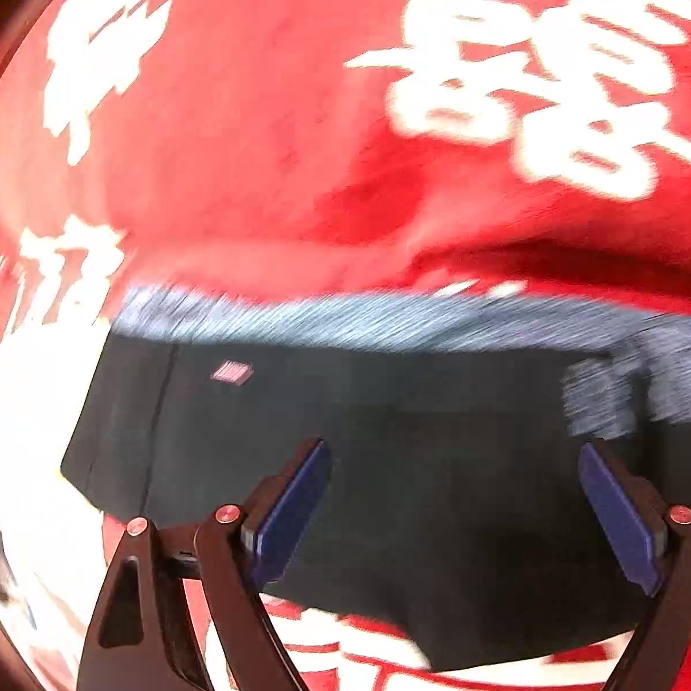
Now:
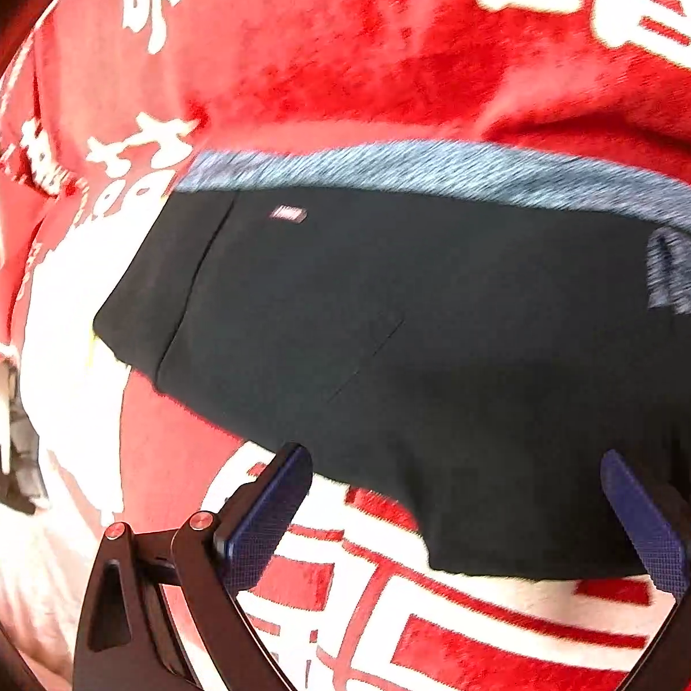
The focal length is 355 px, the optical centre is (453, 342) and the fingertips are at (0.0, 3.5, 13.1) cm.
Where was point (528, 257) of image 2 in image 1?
[461, 397]
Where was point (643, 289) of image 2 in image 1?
[564, 420]
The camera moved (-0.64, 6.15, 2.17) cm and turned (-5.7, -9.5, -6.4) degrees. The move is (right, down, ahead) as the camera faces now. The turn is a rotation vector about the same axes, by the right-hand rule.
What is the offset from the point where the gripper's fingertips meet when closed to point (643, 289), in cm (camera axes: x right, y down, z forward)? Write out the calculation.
Match in image 1: (564, 420)
Lens distortion: too large to triangulate
Depth ~ 15.9 cm
Right of the camera ~ 9.6 cm
Down from the camera ~ -2.7 cm
From the fingertips = (right, down, depth) - fingertips = (9.6, -2.7, 15.9) - (0.0, 3.5, 13.1) = (9.6, -6.2, 2.8) cm
Would closing now pinch that exact spot? no
